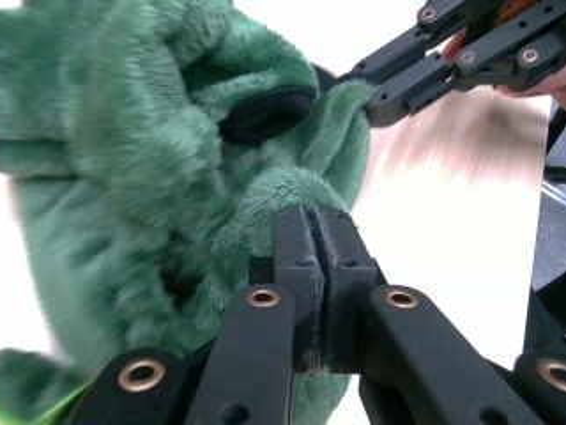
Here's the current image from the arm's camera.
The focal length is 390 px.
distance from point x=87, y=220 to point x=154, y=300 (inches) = 1
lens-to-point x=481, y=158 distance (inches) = 10
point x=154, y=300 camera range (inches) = 4
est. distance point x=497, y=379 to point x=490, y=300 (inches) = 7
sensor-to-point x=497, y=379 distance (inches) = 2
